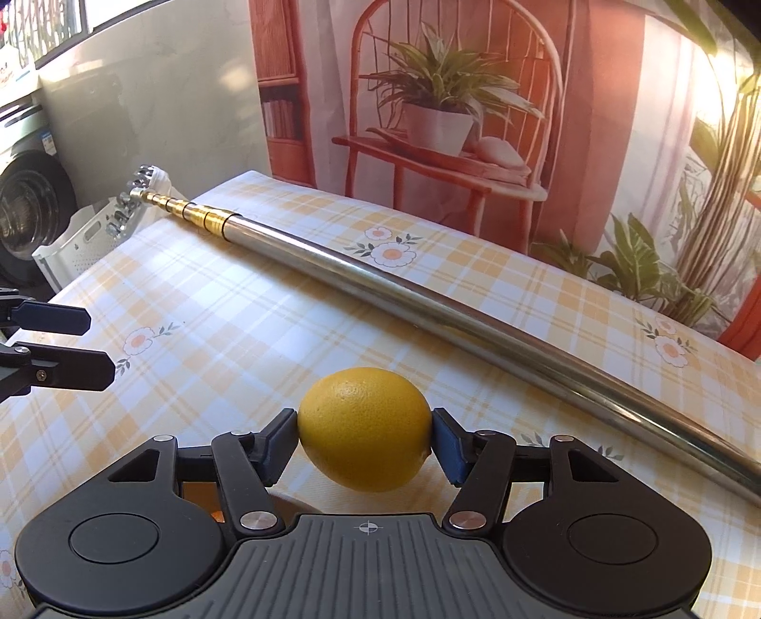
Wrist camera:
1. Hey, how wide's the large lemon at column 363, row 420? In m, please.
My estimate is 0.047 metres.
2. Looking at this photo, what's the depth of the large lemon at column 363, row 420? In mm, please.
It's 116 millimetres away.
